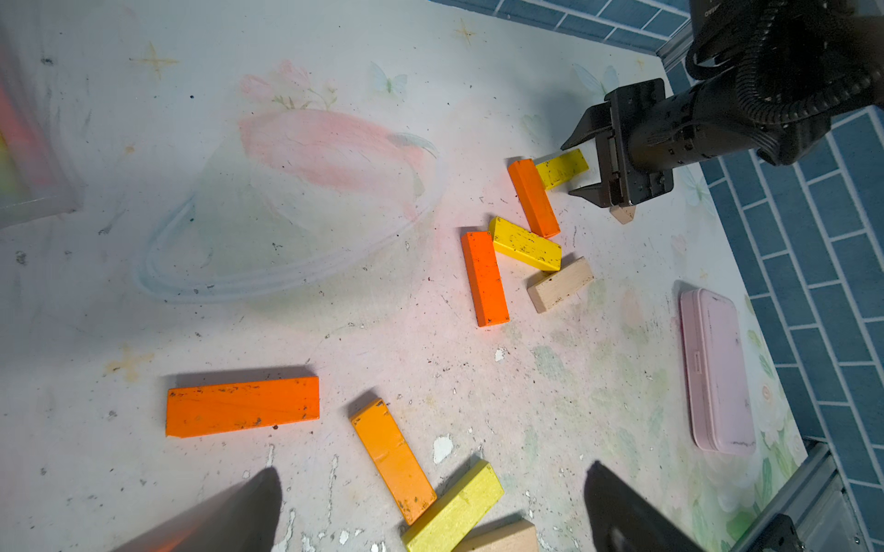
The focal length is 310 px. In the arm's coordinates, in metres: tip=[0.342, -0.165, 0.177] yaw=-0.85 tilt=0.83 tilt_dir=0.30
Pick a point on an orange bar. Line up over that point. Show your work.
Orange bar: pixel (210, 409)
Spot straight below the gripper: (345, 418)
Offset right in the picture ≈ -0.086 m
Offset up in the picture ≈ 0.009 m
Picture right, in the arm's axes = (cos(yaw), sin(yaw)) = (cos(-0.85), sin(-0.85)) = (0.660, -0.751)
Picture up, in the arm's axes = (-sin(yaw), cos(yaw)) = (0.751, 0.660)
Move = offset right * picture right + offset up * picture up = -0.086 * (0.660, -0.751) + 0.009 * (0.751, 0.660) = (-0.050, 0.071) m
Goal = tip + move = (0.342, -0.165) + (-0.050, 0.071) = (0.292, -0.094) m
Distance to move = sqrt((-0.050)^2 + 0.071^2) = 0.087 m
Lined up already (within 0.02 m)? 0.087 >= 0.02, so no
